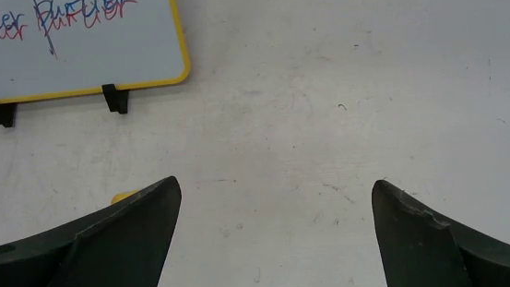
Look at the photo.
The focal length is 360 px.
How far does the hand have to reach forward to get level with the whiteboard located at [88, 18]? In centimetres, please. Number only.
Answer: 25.5
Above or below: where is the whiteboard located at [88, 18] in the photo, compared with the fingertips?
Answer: Above.
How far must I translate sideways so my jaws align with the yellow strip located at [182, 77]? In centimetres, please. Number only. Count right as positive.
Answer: -11.3
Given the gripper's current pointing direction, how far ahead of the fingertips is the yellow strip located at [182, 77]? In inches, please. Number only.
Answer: 8.9
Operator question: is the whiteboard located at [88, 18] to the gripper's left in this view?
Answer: Yes.
